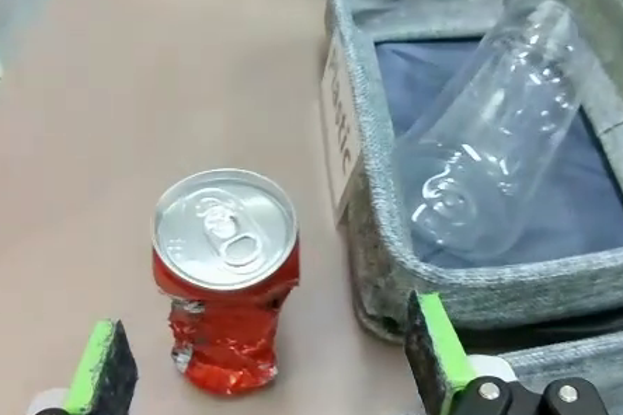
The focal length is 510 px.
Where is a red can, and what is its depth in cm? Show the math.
Position in the image: (225, 227)
Edge pixels: (156, 281), (298, 281)
Apparent span = 298 − 156 = 142 px
Real span ≈ 5.1 cm
Depth = focal length × real span ÷ apparent span = 510 × 5.1 ÷ 142 = 18.3 cm
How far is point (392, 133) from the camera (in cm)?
32.9
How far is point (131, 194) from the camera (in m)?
0.34
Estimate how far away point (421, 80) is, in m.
0.37
